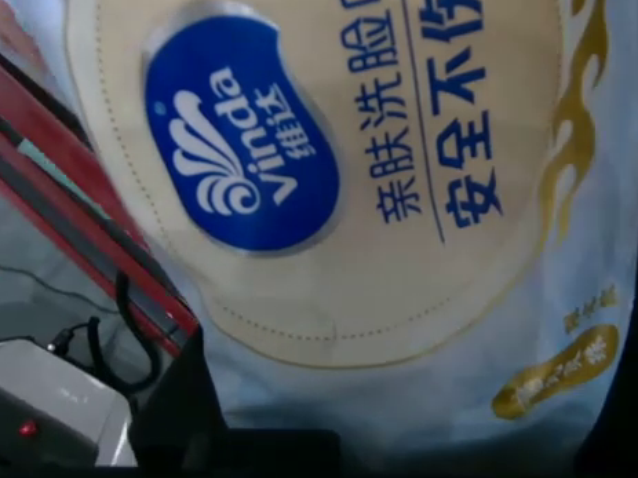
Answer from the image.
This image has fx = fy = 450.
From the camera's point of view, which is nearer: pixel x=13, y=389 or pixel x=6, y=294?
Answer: Pixel x=13, y=389
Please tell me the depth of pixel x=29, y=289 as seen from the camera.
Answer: Approximately 1130 mm
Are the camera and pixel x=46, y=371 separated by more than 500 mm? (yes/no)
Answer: Yes
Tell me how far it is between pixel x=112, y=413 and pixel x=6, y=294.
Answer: Approximately 401 mm
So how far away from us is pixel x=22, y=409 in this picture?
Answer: Approximately 905 mm
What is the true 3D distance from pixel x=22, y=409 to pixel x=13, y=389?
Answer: Approximately 43 mm
